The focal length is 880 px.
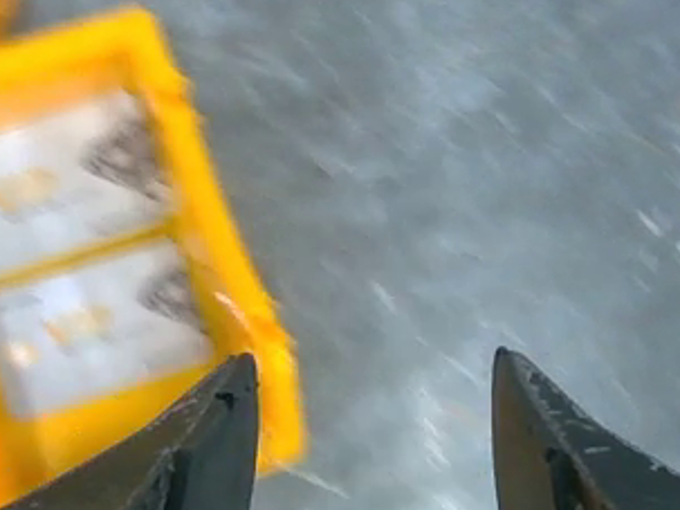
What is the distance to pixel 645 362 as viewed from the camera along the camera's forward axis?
430mm

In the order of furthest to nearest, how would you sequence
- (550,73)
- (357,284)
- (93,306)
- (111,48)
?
1. (550,73)
2. (357,284)
3. (93,306)
4. (111,48)

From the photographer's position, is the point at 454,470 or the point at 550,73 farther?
the point at 550,73

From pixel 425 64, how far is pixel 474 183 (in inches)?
2.43

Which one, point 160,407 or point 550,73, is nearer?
point 160,407

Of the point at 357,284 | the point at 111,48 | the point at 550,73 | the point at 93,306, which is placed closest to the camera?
the point at 111,48

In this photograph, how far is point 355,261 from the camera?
406 millimetres

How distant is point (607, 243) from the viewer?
431 mm

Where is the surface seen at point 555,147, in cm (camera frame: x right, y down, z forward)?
(10.7, -5.3, 43.1)

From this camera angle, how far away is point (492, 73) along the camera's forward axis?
0.428 meters

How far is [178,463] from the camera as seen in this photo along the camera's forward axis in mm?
96

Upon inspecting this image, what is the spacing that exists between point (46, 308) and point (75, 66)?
0.347ft

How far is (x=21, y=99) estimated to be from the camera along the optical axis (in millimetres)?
339

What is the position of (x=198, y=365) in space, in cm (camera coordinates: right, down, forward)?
(-6.0, 4.7, 38.1)

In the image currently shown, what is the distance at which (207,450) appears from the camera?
0.347ft

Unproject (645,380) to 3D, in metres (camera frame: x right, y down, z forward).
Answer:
(0.152, 0.062, 0.429)

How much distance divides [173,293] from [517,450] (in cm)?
28.0

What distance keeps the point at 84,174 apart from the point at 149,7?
0.083 m

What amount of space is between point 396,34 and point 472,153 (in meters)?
0.067

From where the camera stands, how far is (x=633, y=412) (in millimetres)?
426

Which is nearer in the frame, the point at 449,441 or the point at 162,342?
the point at 162,342

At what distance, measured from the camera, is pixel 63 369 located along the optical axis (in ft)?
1.216

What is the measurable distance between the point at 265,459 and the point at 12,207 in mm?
146
